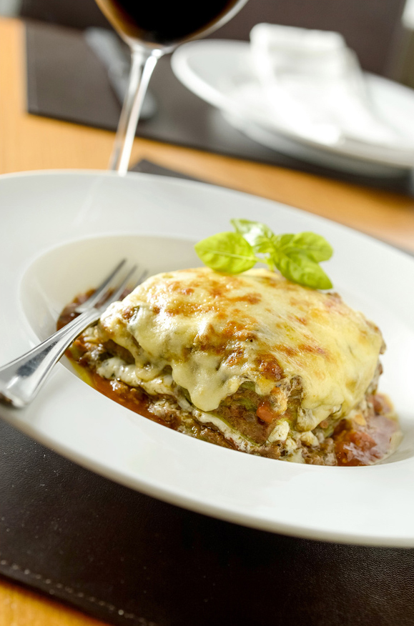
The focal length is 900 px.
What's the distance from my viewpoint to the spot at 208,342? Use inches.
13.4
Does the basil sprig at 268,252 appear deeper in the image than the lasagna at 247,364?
Yep.
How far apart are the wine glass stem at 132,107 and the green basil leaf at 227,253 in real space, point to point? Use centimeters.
12.2
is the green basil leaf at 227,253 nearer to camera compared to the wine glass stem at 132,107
Yep.
